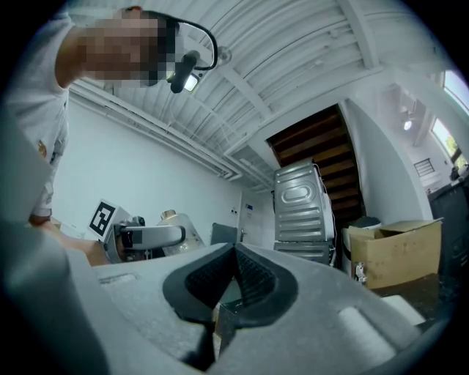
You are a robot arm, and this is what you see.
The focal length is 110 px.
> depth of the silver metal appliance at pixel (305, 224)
86.1 centimeters
